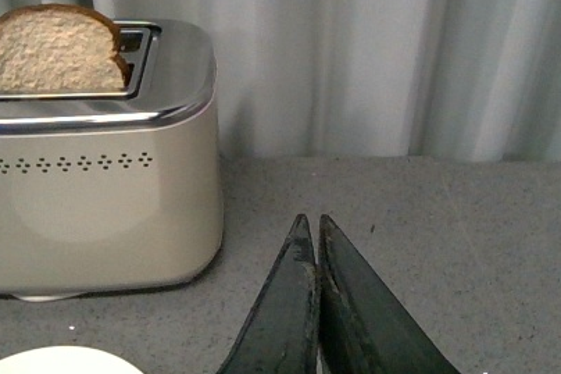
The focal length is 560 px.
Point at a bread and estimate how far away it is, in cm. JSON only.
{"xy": [50, 46], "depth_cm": 38.8}
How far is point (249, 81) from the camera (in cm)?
58.2
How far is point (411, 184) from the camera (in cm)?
58.0
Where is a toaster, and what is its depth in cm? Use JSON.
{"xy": [32, 196], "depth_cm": 38.3}
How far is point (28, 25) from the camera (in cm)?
38.4
